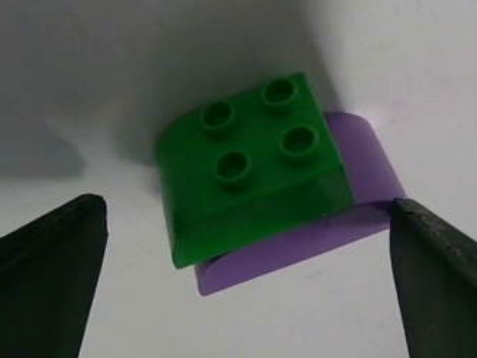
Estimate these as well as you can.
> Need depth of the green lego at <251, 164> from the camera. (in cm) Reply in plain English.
In this image, the depth of the green lego at <251, 164> is roughly 13.2 centimetres.
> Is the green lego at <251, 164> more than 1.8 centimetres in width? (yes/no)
Yes
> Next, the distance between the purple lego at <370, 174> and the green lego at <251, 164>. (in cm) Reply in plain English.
As the crow flies, the purple lego at <370, 174> to the green lego at <251, 164> is 3.8 centimetres.
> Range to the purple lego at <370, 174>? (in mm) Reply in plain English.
In camera coordinates, the purple lego at <370, 174> has a depth of 153 millimetres.
